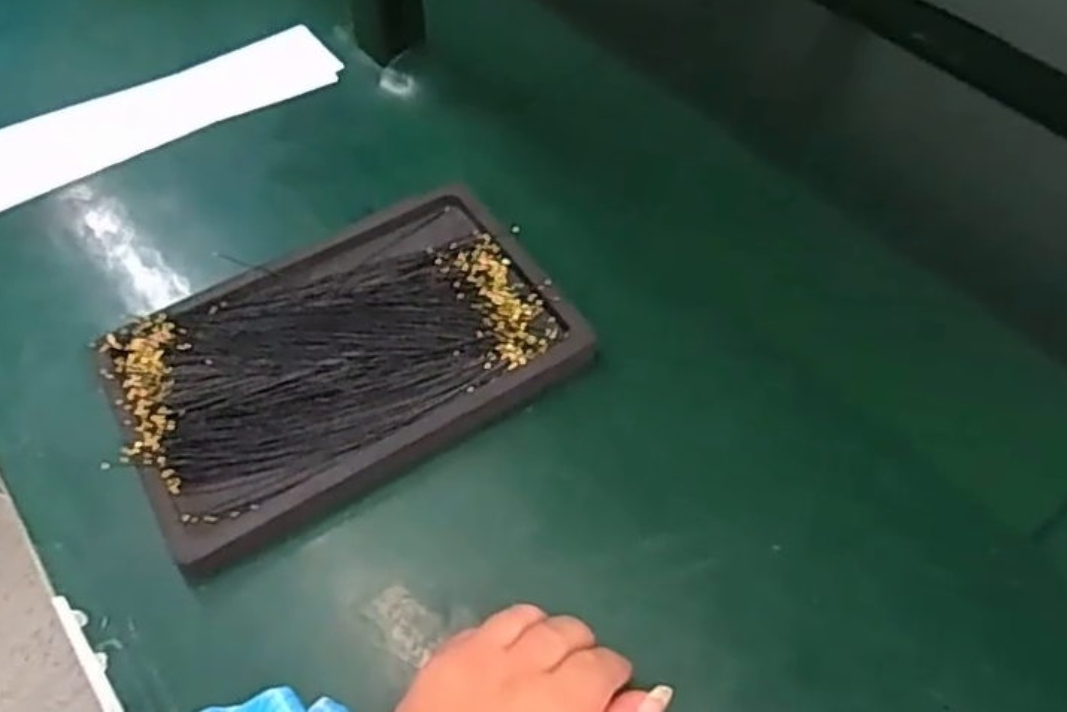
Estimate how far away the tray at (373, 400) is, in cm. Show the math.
Endpoints: (131, 462), (546, 279)
Physical size: about 26.0 cm
Apparent size = sqrt((546 - 131)^2 + (462 - 279)^2) = 454 px
Focal length: about 850 px
Depth = focal length * physical size / apparent size = 850 * 26.0 / 454 = 48.7 cm
